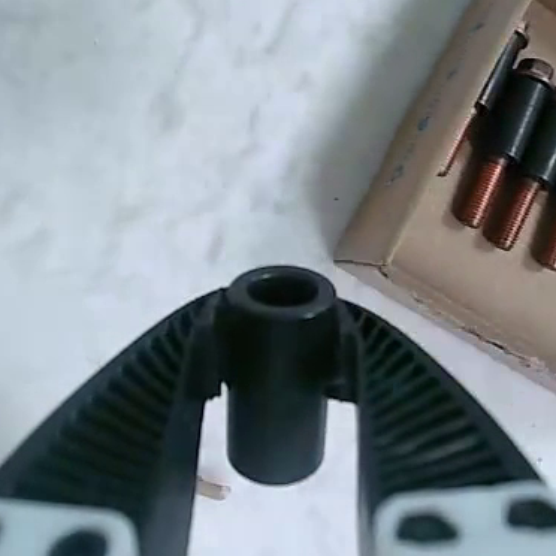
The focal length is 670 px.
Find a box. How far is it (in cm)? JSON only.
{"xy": [417, 174], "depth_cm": 23.6}
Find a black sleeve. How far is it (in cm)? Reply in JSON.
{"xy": [275, 377], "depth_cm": 12.0}
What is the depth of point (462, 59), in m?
0.262
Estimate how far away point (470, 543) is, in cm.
7.2
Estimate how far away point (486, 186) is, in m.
0.277
